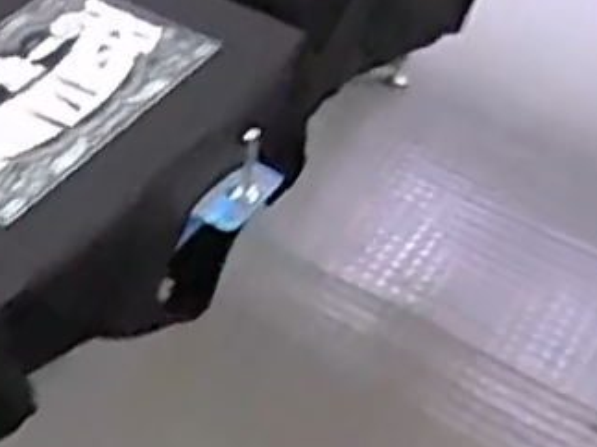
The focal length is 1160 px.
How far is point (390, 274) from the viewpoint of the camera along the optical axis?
192.5cm

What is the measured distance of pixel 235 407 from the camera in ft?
6.21

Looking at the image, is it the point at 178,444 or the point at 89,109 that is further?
the point at 178,444

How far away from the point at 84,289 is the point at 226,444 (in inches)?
42.73

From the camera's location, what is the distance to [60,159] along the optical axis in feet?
2.84

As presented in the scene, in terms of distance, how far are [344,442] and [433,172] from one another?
0.53m

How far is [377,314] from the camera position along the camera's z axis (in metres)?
1.88

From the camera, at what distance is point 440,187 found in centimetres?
206.6

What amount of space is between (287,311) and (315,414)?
0.17 metres

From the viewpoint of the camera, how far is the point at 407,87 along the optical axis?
2.22 m

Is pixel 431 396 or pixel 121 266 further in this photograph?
pixel 431 396

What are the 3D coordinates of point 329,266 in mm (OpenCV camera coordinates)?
(49, 70, 1908)

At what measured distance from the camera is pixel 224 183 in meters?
0.87

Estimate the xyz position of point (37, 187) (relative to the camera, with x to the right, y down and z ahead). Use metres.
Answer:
(-0.193, -0.026, 0.841)

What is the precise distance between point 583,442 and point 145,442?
0.69 metres

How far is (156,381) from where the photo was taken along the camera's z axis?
75.04 inches

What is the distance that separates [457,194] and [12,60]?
3.998ft

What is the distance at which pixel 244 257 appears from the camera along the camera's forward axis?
6.063ft

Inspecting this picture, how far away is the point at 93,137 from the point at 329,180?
1.13m

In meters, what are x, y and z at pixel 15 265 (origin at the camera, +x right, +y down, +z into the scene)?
(-0.202, 0.030, 0.814)

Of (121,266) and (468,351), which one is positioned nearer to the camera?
(121,266)
